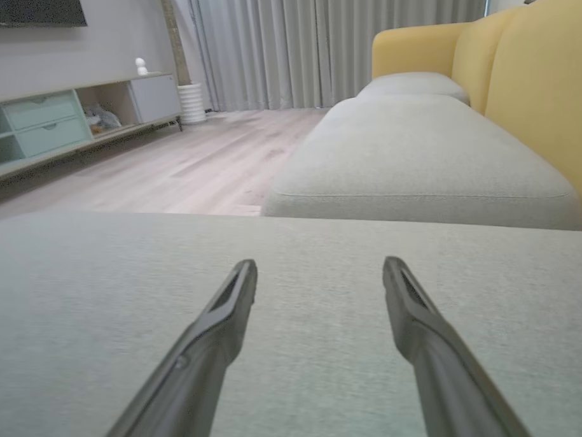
**Question:** Which object lies further away from the lens, the point at (175,36) or the point at (62,138)?
**Answer:** The point at (175,36).

**Question:** In this picture, how far from the camera is the point at (528,106)?
**Answer:** 79.3cm.

**Question:** Which is at less depth: the point at (259,126) or the point at (343,340)?
**Answer:** The point at (343,340).

**Question:** Need to know the nearer one: the point at (546,327) or the point at (518,206).
**Answer:** The point at (546,327).

**Question:** Checking: how far is the point at (175,36) from the point at (528,106)?
**Answer:** 312.0cm.

**Question:** Please compute the straight-line distance between the point at (259,126) and the point at (546,327).
**Answer:** 288.2cm.

**Question:** Tell me the distance between the point at (62,138) and the point at (518,206).
**Answer:** 235.2cm.

